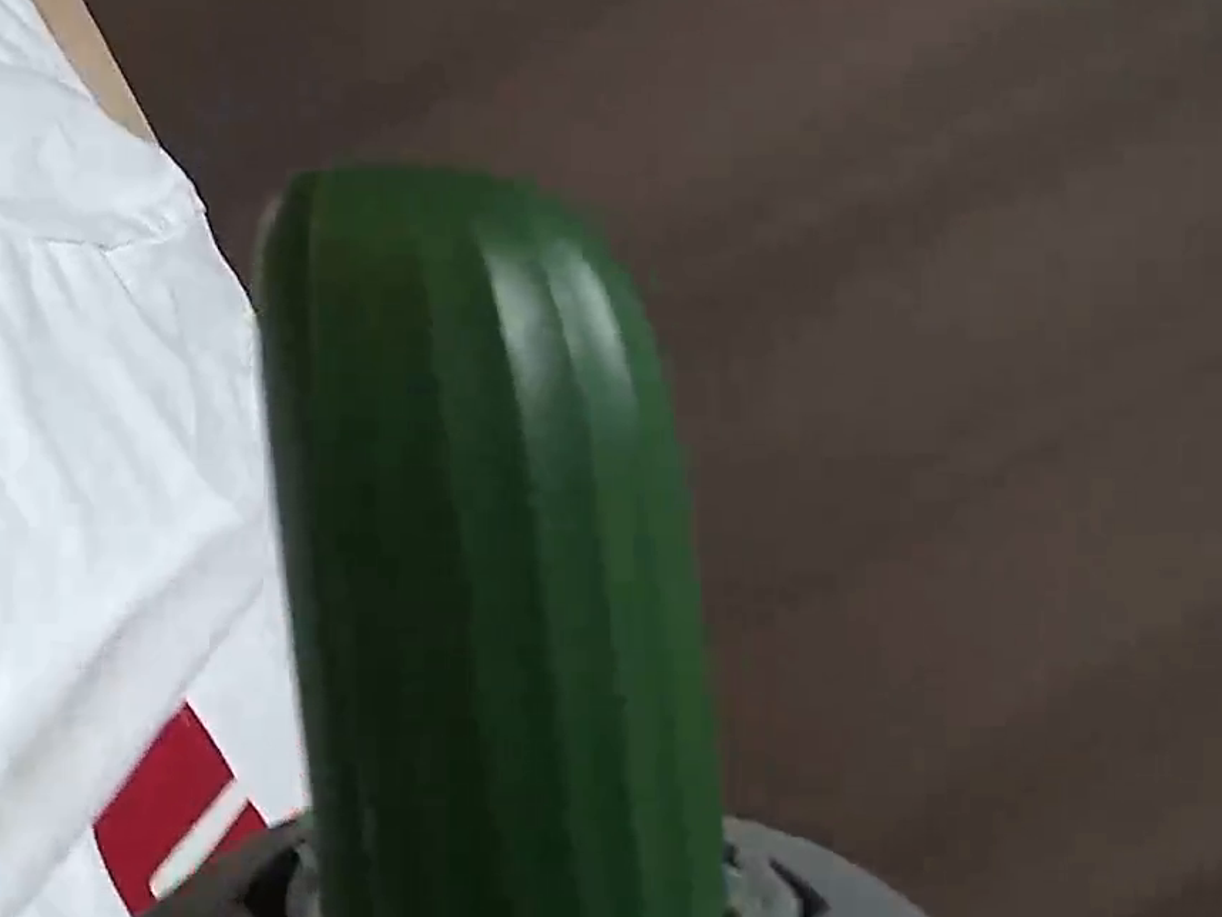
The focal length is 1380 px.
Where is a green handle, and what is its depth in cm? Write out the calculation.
Pixel: (497, 684)
Edge pixels: (315, 855), (720, 814)
Size in pixels = √((720 - 315)² + (855 - 814)²) = 407 px
Physical size ≈ 2.8 cm
Depth = focal length × physical size / size in pixels = 1380 × 2.8 / 407 = 9.5 cm
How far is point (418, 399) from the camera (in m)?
0.088
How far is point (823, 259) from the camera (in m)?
1.026
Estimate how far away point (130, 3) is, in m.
0.976
